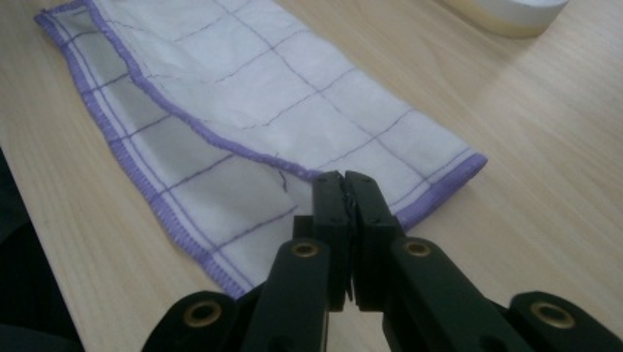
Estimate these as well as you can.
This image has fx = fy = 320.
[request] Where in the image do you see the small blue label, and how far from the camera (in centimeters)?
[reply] I can't spot any small blue label.
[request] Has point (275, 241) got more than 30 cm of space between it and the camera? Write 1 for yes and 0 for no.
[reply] 0
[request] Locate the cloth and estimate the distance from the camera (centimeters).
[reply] (243, 110), 19 cm
